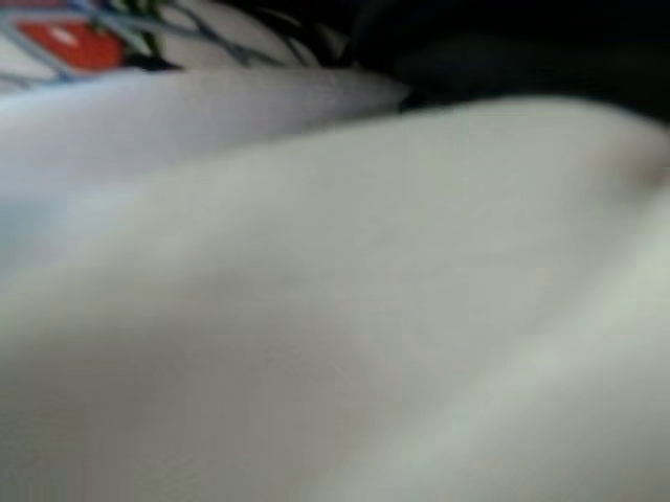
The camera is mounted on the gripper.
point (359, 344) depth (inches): 2.0
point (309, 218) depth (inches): 2.2
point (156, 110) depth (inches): 2.4
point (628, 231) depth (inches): 2.1
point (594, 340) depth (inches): 1.9
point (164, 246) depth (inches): 2.3
